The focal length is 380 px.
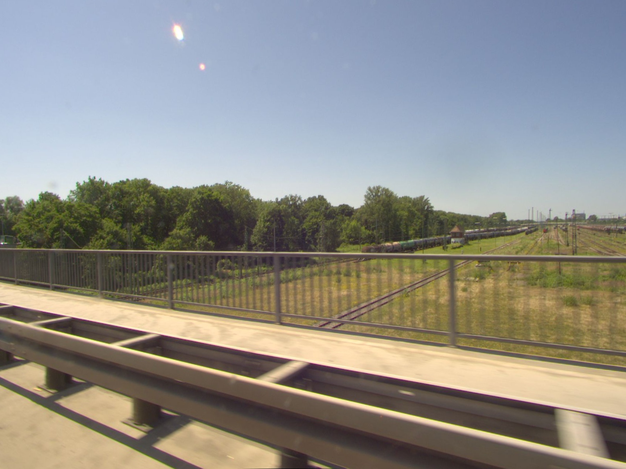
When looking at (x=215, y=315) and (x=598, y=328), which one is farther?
(x=215, y=315)

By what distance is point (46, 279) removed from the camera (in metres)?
9.32

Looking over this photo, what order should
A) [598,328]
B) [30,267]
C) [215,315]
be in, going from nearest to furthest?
[30,267] → [598,328] → [215,315]

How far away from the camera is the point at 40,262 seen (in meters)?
9.56

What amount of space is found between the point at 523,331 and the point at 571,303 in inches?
595

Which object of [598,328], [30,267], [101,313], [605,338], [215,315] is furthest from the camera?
[215,315]

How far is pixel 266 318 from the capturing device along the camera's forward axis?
41.7 meters

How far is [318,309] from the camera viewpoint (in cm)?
4657

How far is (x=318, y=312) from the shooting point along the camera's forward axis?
147 feet

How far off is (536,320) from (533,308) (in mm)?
5884

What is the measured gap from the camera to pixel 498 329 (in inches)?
1449

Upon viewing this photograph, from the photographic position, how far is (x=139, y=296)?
7.14 m

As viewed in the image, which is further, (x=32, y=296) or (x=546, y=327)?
(x=546, y=327)

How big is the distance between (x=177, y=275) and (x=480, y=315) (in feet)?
138

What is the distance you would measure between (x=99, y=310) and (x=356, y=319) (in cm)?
3681

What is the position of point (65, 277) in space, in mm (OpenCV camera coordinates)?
(-5914, 994, 8824)

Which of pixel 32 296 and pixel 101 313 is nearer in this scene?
pixel 101 313

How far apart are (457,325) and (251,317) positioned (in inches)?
839

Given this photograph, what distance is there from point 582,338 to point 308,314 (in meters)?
25.5

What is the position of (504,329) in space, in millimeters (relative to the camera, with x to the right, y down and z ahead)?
(17713, 8516, 36622)

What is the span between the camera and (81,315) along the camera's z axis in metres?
6.29

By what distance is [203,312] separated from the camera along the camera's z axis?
45.7 m

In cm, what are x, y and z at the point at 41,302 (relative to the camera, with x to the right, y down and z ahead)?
(-563, 135, 761)
